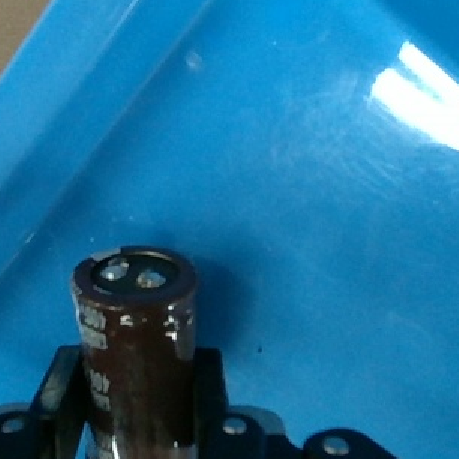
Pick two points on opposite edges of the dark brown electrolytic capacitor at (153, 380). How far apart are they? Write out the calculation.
Actual size ≈ 2.5 cm
Opposite edges: (87, 380), (192, 380)
Size in pixels = 192 − 87 = 105 px
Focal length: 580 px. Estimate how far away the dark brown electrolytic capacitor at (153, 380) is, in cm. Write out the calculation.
Depth = focal length × actual size ÷ size in pixels = 580 × 2.5 ÷ 105 = 13.8 cm
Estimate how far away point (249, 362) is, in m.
0.163
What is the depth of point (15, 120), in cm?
11.9
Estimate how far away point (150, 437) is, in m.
0.136
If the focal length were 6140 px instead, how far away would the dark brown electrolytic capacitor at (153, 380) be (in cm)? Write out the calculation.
Depth = focal length × actual size ÷ size in pixels = 6140 × 2.5 ÷ 105 = 146.2 cm
